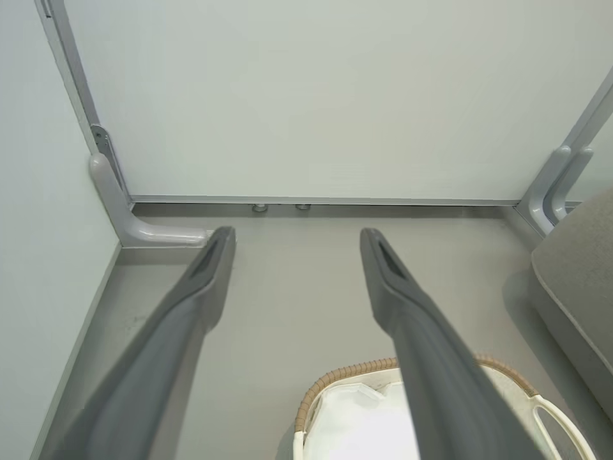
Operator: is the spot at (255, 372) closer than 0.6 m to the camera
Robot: Yes
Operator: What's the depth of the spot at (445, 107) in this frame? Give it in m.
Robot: 0.591
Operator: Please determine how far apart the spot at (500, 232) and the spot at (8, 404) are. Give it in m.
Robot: 0.976
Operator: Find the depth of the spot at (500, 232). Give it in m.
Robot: 0.822
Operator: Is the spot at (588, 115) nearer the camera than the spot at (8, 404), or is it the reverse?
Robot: spot at (8, 404)
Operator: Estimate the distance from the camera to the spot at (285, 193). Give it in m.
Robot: 0.685
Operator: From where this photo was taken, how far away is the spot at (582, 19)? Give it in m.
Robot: 0.509
